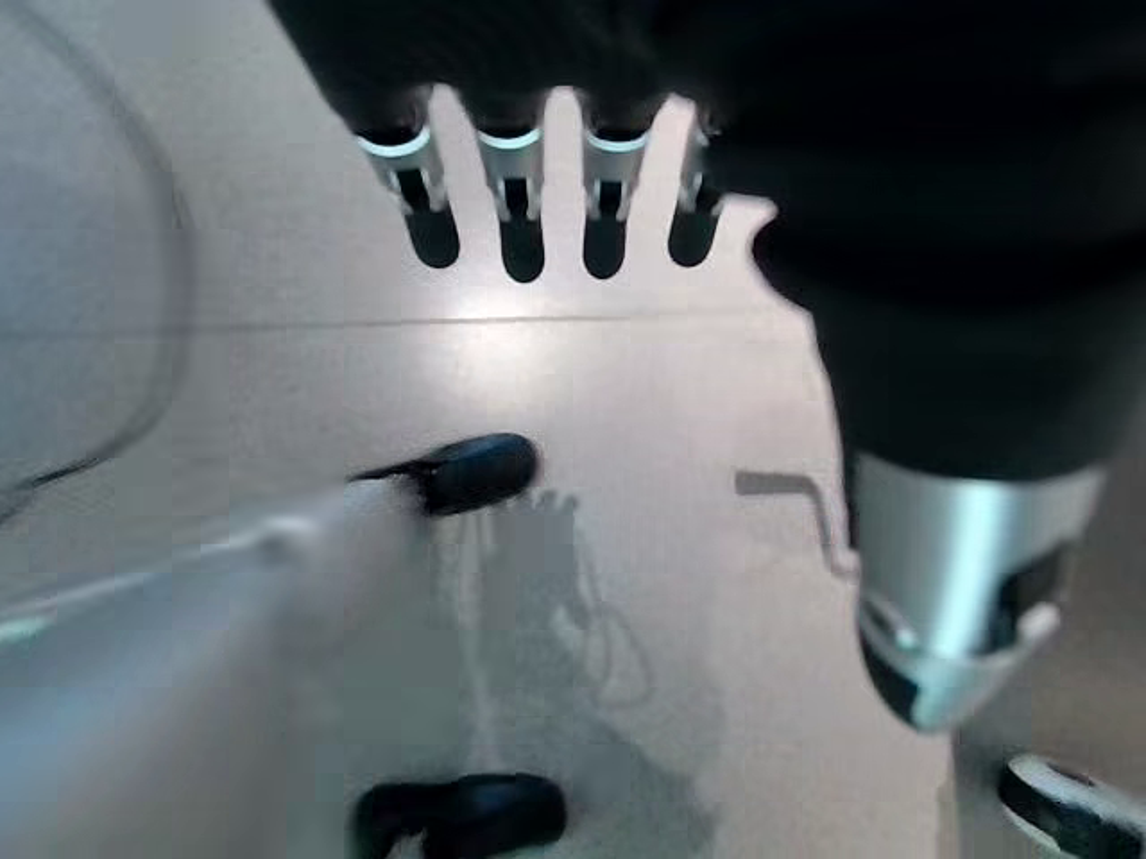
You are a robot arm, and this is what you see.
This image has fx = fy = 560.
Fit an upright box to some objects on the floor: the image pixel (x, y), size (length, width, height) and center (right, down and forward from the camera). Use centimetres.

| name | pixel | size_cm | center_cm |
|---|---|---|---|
| black shoe | [495, 467] | [17.1, 6.6, 2.6] | [-12.0, 5.0, 54.8] |

